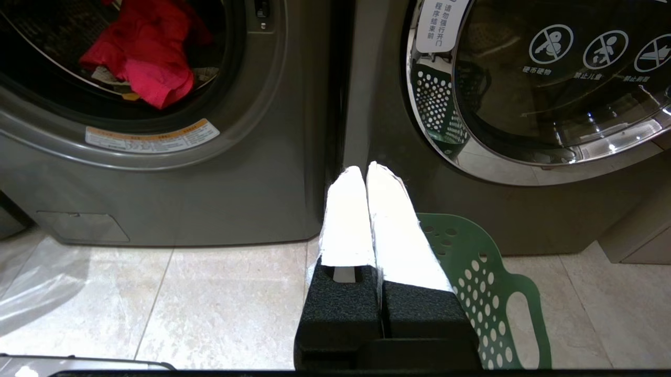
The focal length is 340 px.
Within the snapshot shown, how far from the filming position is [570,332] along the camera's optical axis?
0.779 metres

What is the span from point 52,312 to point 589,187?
1.181m

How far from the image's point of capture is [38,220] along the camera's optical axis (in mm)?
762

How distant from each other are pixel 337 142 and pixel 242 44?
0.250 metres

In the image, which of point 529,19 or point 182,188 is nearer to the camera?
point 529,19

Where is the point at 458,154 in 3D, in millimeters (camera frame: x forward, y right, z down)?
(597, 214, -63)

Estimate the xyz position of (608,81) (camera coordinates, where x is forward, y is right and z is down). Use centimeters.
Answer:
(49.7, 40.2, -16.0)

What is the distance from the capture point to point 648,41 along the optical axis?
45.3 cm

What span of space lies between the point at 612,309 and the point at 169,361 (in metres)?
1.033

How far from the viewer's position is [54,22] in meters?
0.636

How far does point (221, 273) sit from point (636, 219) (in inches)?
40.21

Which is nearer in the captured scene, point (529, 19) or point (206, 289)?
point (529, 19)

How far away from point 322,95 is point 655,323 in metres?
0.959

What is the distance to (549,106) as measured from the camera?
0.539 metres

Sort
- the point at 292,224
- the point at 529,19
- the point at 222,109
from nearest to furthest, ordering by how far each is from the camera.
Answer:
the point at 529,19 < the point at 222,109 < the point at 292,224

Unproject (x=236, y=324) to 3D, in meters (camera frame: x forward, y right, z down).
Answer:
(0.756, -0.224, 0.302)

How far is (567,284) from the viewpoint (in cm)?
86.0

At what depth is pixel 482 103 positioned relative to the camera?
534mm

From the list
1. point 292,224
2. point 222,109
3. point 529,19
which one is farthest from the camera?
point 292,224

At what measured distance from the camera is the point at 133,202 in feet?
2.350

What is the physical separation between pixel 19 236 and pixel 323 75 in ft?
2.927

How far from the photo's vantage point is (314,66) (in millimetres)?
528
